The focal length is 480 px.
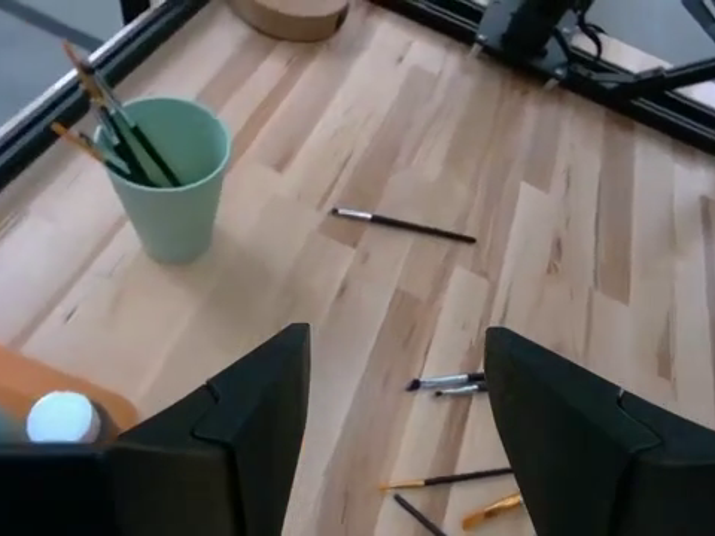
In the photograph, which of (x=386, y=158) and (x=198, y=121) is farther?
(x=386, y=158)

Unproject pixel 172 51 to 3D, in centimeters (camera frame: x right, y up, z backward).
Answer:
(-19.3, 22.6, -50.1)

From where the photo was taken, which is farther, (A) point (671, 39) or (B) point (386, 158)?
(A) point (671, 39)

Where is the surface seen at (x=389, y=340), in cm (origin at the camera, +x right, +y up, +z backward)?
(2.6, -5.8, -39.0)

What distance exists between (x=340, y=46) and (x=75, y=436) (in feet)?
1.657

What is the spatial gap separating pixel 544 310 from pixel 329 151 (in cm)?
25.5

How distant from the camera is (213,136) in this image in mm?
336

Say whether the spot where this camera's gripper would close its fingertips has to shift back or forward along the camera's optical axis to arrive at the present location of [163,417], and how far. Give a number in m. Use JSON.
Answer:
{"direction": "back", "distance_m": 0.044}

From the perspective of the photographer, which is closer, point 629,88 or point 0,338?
point 0,338

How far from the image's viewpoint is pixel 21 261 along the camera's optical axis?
0.351 m

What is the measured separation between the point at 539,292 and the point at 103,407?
14.50 inches

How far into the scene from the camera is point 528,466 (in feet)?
0.278

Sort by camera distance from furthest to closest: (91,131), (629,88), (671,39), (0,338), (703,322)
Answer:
(671,39), (629,88), (703,322), (91,131), (0,338)

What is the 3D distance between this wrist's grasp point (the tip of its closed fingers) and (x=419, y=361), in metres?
0.285

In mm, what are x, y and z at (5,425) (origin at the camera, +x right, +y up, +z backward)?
(-188, -84, -253)

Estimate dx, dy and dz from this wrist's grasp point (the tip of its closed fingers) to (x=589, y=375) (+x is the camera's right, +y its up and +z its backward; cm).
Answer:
(2.8, 0.2, 3.0)

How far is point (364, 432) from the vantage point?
0.347 metres

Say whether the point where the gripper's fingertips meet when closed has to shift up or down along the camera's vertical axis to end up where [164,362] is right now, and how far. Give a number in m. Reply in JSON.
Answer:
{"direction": "down", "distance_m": 0.047}

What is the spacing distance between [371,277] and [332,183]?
0.105m

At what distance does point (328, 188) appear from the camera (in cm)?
45.7

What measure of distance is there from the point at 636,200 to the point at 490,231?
21.0cm

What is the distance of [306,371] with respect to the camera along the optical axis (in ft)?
0.330

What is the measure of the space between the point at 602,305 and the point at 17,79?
1805 mm

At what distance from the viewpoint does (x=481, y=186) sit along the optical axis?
50.7cm

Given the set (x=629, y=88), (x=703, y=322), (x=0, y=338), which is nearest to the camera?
(x=0, y=338)

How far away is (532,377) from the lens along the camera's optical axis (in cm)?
8.1

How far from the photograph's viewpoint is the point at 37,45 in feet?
5.297
